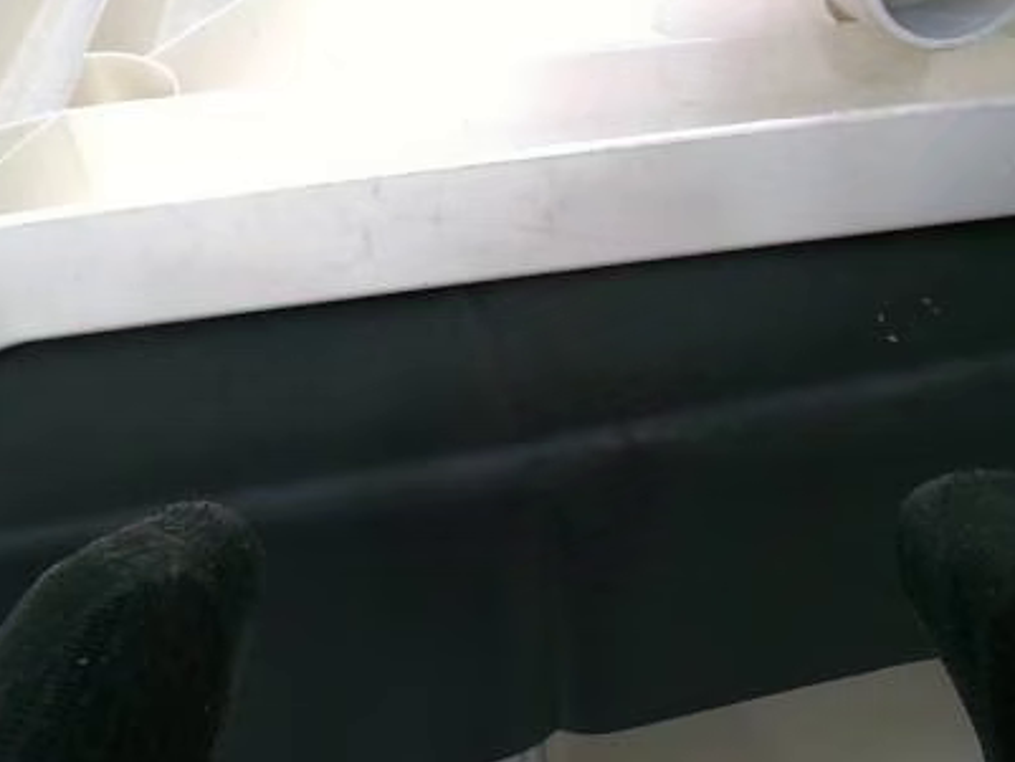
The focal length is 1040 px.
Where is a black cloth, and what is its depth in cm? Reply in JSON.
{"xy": [591, 502], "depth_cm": 22.3}
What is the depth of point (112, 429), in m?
0.221
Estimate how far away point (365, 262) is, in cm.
24.1
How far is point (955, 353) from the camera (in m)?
0.234
